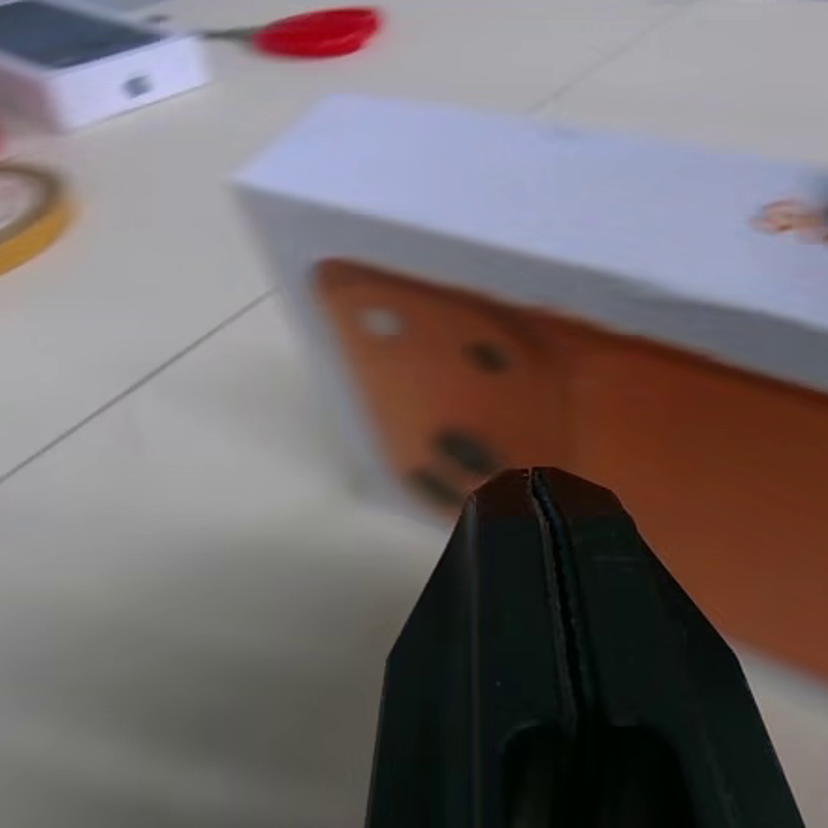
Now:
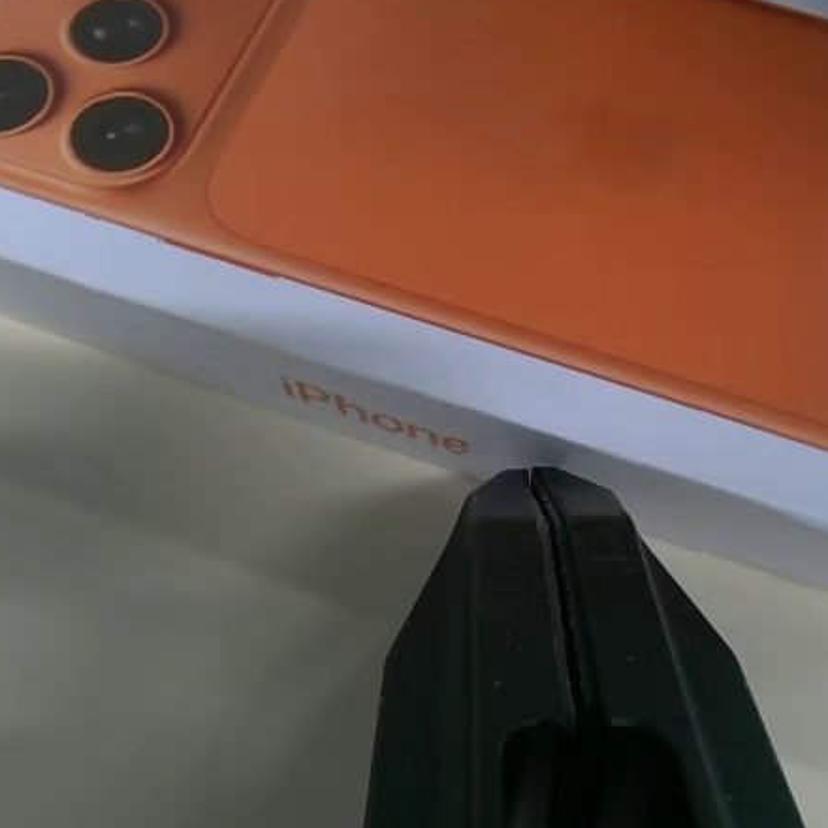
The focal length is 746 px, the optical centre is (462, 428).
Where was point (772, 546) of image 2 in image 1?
out of view
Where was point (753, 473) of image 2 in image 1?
out of view
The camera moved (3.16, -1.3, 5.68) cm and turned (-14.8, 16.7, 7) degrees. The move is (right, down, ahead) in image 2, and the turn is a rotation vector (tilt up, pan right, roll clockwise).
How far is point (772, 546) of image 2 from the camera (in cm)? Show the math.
In image 1: out of view, so can't triangulate
Depth by eye ≈ 9.3 cm
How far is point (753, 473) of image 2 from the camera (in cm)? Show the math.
In image 1: out of view, so can't triangulate
Depth by eye ≈ 8.5 cm
